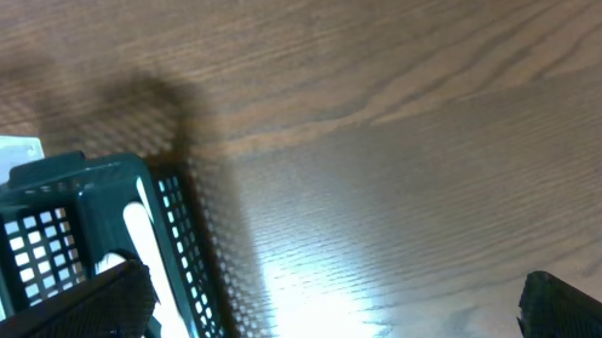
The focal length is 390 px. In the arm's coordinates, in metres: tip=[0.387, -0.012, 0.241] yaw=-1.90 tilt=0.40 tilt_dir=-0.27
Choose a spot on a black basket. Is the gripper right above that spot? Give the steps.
Black basket: at (50, 215)
Going straight down, the gripper lands at: (341, 185)
Offset right in the image ≈ -0.239 m
Offset up in the image ≈ -0.024 m
Image right, in the arm's axes = (cos(yaw), sin(yaw)) = (cos(-1.90), sin(-1.90)) = (-0.323, -0.946)
Image up, in the arm's axes = (-sin(yaw), cos(yaw)) = (0.946, -0.323)
Move = offset right · image right + offset up · image up = -0.239 · (-0.323, -0.946) + (-0.024) · (0.946, -0.323) = (0.054, 0.234) m
Goal = tip + move = (0.387, -0.012) + (0.054, 0.234) = (0.441, 0.222) m
Length of the move = √(0.054² + 0.234²) = 0.240 m
Lined up (within 0.02 m)? 0.240 ≥ 0.02, so no
